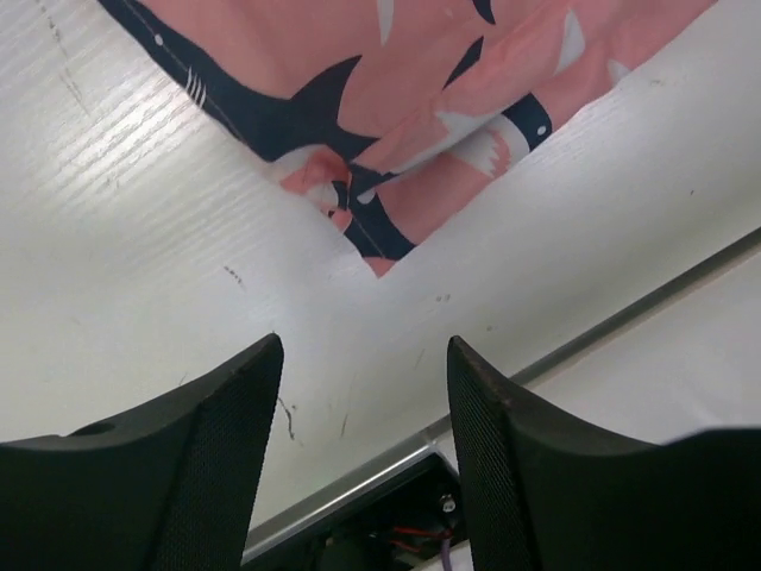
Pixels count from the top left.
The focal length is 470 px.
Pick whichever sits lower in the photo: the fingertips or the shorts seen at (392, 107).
The fingertips are lower in the photo.

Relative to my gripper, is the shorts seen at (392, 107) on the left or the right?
Right, as far as I can tell.

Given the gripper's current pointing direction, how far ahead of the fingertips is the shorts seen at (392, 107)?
11.7 cm forward.

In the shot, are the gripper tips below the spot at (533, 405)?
No.

